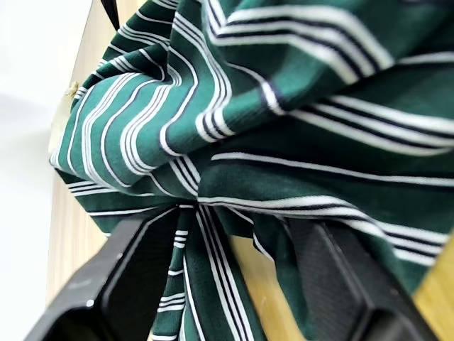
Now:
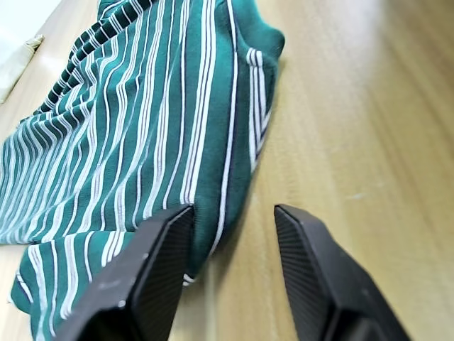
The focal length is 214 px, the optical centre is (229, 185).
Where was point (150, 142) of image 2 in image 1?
moved
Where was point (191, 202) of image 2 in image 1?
moved
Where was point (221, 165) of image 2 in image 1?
moved
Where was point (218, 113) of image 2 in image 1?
moved
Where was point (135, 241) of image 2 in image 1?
on the gripper
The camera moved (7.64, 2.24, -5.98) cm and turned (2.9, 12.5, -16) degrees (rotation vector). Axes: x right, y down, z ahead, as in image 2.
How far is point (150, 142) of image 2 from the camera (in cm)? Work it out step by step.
Same point in image 1: it moved, so can't triangulate
Depth ~ 14.5 cm
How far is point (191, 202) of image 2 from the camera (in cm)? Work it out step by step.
Same point in image 1: it moved, so can't triangulate
Depth ~ 10.3 cm
